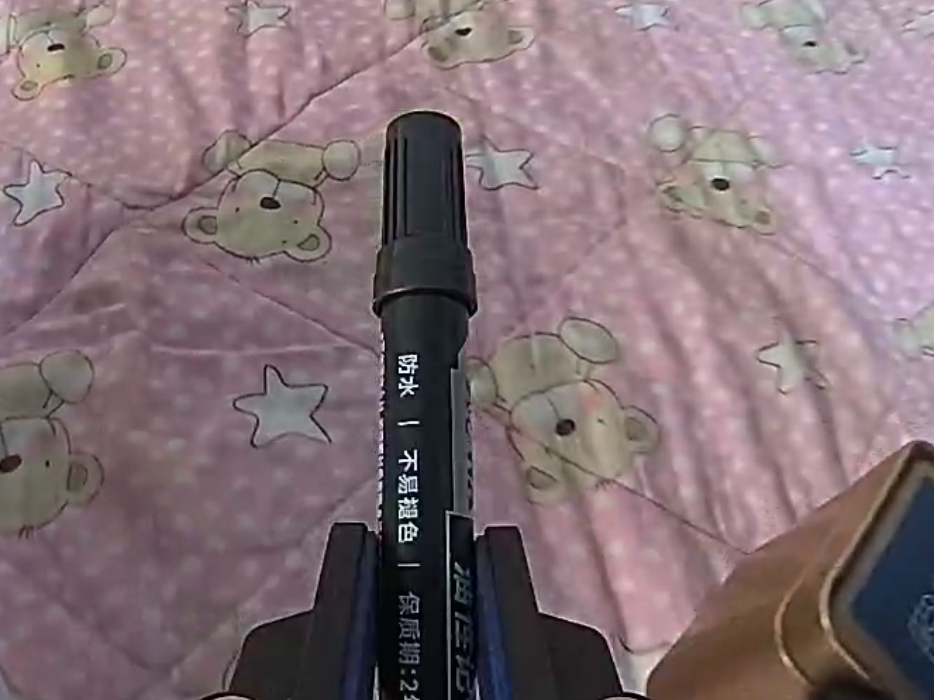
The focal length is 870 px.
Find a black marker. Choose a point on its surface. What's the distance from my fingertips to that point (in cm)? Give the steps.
Where the fingertips would meet: at (419, 552), depth ≈ 13.1 cm
Black marker: at (424, 283), depth ≈ 13.0 cm
Ahead = object depth - fingertip depth = 13.0 - 13.1 = -0.1 cm
Right of the fingertips ≈ 0.1 cm
Down from the fingertips ≈ -4.1 cm
Distance = sqrt(ahead^2 + right^2 + down^2) = sqrt((-0.1)^2 + 0.1^2 + (-4.1)^2) = 4.1 cm
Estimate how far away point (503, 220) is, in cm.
30.4
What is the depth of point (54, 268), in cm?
27.6
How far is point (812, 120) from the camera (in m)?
0.351
